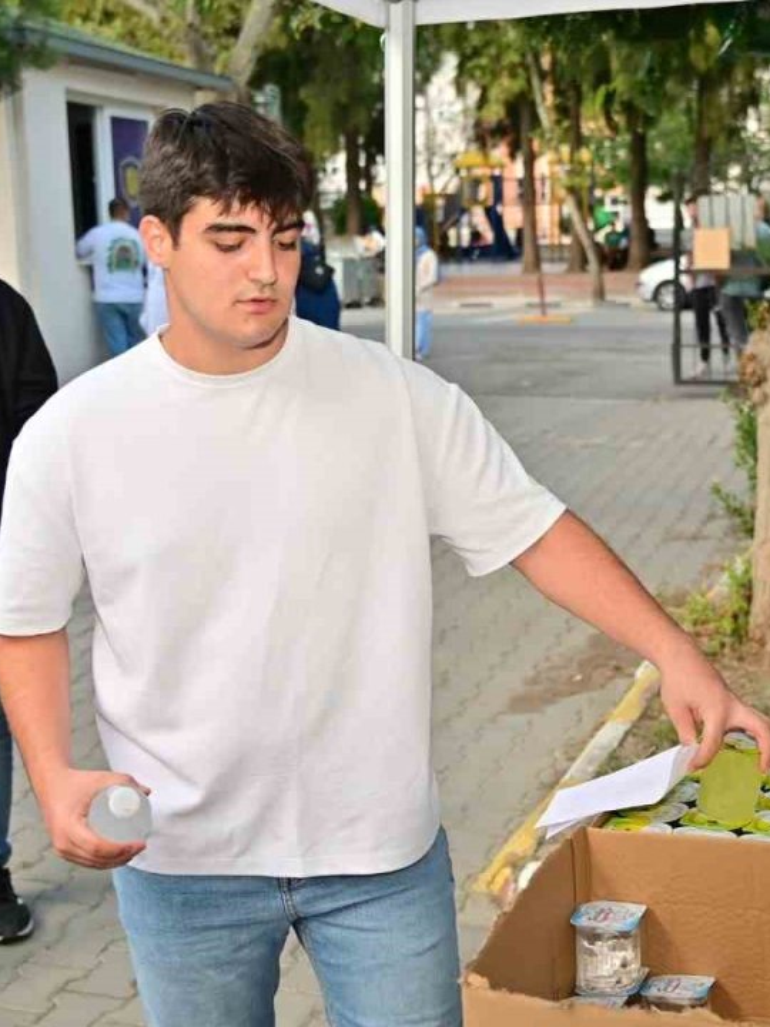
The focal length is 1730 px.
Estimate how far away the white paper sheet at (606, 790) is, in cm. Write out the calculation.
Edges: (537, 823), (688, 766)
Physical size: about 23.8 cm
Size in pixels = sqrt((688 - 537)^2 + (823 - 766)^2) = 161 px
Distance = focal length * physical size / size in pixels = 1730 * 23.8 / 161 = 255.7 cm
